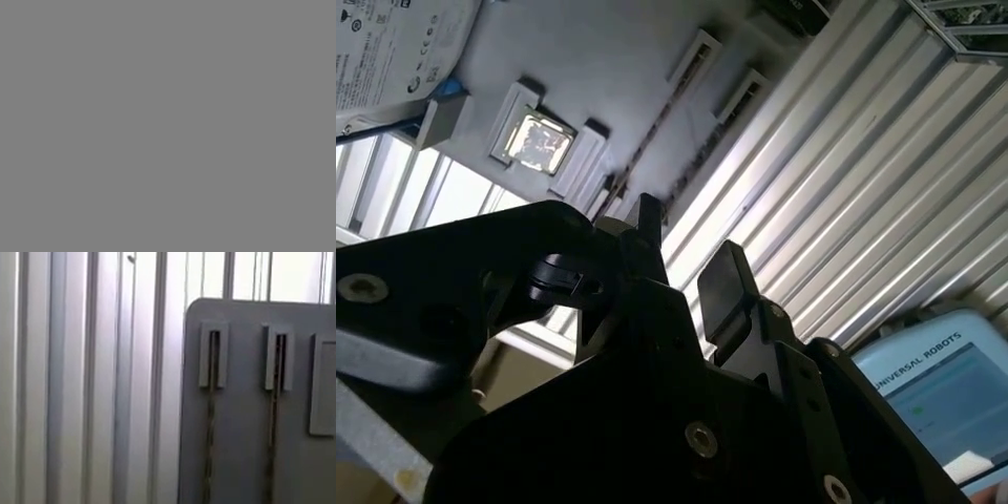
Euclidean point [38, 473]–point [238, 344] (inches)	5.6
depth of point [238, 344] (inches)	11.5
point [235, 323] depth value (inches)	11.4
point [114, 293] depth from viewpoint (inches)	12.0
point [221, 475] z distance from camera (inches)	11.7
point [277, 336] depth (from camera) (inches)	10.7
